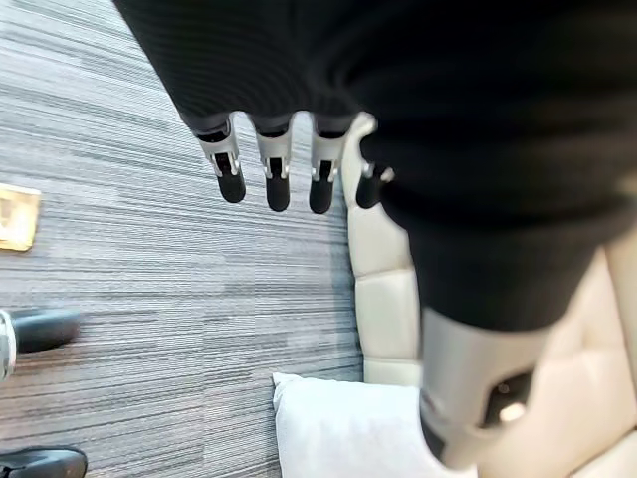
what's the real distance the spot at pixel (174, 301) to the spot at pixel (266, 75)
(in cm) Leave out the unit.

64.7

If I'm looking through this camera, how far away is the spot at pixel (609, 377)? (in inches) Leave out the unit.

28.9

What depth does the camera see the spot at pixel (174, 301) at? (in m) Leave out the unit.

0.634

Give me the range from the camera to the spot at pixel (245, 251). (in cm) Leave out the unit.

72.7

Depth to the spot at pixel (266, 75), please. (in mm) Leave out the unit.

70

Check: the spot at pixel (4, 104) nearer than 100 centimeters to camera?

yes

